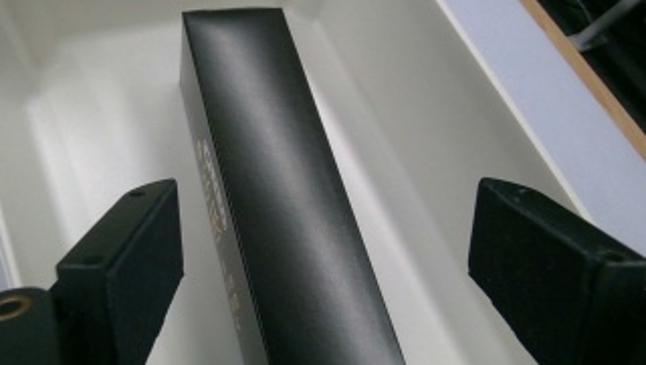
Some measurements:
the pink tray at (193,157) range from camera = No pink tray in view
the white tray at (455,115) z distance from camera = 0.23 metres
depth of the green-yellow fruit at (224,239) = Not found
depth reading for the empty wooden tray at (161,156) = Not visible
